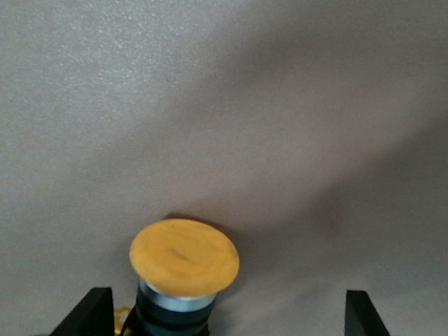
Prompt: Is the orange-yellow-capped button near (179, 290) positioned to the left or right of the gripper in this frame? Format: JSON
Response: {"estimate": "left"}

